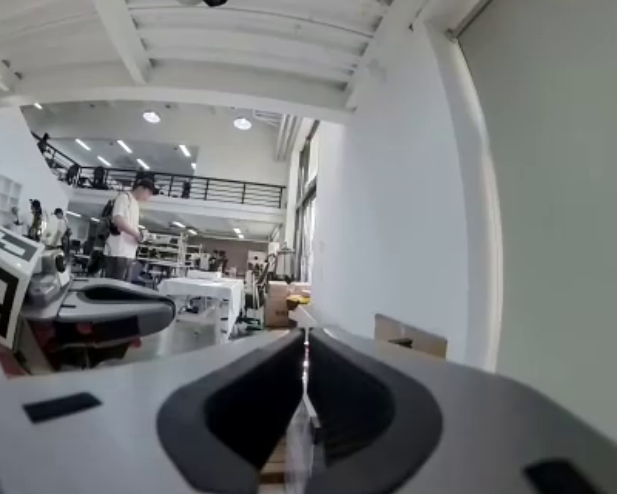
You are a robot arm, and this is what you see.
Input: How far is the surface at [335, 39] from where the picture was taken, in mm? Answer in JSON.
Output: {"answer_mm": 1367}
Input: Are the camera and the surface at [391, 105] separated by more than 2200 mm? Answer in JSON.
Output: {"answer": false}
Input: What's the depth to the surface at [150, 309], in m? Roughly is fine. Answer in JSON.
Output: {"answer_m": 0.19}
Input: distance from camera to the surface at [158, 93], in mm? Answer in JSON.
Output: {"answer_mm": 1632}
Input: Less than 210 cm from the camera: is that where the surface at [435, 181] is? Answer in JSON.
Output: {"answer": true}
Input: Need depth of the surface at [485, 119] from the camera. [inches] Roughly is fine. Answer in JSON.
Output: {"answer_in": 33}
